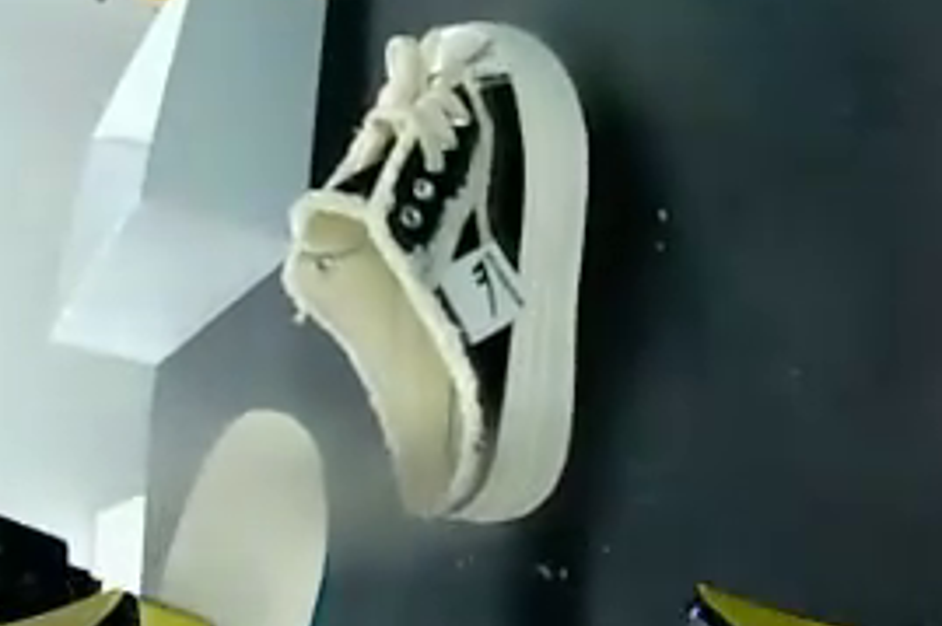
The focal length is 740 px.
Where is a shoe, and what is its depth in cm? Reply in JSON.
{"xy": [439, 243], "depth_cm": 30.5}
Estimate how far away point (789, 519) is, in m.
0.23
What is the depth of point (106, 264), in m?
0.61
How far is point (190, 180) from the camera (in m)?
0.54
